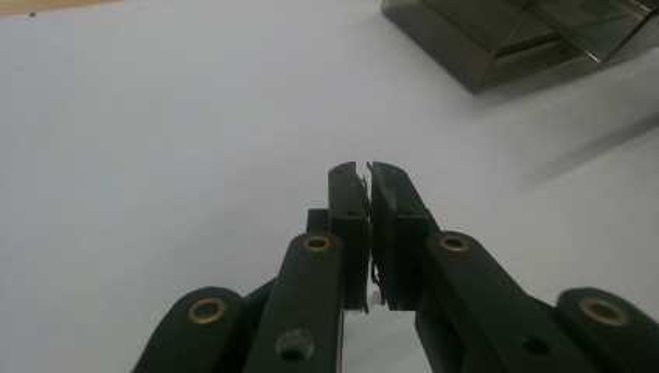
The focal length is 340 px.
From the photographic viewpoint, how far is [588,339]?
2.12 inches

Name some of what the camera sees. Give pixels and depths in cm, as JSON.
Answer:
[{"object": "box", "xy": [504, 39], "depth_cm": 23.0}]

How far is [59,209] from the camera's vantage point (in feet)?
0.581

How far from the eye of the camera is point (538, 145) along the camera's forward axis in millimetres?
246

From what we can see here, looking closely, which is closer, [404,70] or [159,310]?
[159,310]

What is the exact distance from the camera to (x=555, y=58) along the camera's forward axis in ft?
0.974

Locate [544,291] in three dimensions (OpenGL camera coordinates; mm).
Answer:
(115, -56, -179)

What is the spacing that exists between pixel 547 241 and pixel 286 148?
0.168m

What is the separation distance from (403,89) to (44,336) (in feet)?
0.852

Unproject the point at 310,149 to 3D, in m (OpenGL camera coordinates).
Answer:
(-0.013, 0.024, -0.220)

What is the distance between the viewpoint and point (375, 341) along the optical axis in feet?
0.511

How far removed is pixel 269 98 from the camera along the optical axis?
244 millimetres

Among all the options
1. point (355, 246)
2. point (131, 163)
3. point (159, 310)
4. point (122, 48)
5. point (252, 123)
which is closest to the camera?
point (355, 246)

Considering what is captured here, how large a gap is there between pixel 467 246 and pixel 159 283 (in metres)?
0.145

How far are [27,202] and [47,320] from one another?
0.229ft

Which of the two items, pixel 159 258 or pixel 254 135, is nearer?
pixel 159 258

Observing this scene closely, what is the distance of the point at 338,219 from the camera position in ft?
0.268

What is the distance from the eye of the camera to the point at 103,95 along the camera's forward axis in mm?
228
